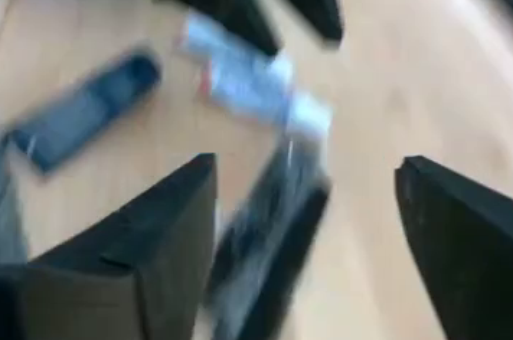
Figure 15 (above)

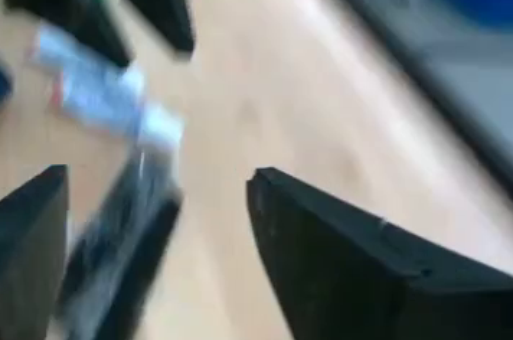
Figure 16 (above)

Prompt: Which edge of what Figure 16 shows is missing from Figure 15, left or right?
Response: right

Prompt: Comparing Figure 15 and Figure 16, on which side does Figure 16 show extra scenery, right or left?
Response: right

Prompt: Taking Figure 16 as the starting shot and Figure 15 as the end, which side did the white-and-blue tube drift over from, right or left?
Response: left

